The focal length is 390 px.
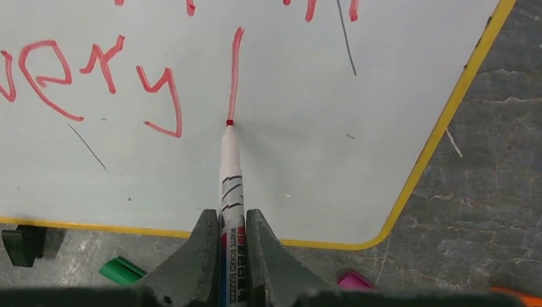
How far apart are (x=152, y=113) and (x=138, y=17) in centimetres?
4.6

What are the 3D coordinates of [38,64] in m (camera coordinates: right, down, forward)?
(-0.104, -0.040, 0.165)

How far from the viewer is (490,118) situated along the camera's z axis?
0.987ft

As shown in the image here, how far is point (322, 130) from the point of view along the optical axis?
18.6 cm

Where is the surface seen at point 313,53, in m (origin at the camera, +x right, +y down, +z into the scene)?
(0.017, -0.041, 0.162)

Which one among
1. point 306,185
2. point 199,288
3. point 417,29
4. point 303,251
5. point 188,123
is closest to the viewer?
point 199,288

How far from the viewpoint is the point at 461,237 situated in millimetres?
287

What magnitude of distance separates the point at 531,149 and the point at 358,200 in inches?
6.68

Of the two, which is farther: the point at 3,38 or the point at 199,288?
the point at 3,38

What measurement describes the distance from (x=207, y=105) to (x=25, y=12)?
0.273 ft

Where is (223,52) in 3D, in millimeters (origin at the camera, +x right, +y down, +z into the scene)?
(-20, -42, 161)

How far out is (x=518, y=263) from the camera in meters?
0.29

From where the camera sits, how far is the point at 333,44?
0.521 ft

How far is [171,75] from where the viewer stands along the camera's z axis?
0.553 feet

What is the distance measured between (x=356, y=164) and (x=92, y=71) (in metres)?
0.13

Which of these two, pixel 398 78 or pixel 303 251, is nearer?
pixel 398 78

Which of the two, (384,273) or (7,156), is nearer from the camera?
(7,156)

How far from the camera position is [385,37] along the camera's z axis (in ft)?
0.51

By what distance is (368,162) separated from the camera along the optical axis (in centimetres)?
19.8

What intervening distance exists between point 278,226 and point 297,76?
0.331 feet

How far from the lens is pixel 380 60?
16.3cm

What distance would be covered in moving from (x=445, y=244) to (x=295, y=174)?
0.487ft

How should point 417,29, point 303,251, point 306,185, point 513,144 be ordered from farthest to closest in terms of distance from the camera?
point 513,144, point 303,251, point 306,185, point 417,29
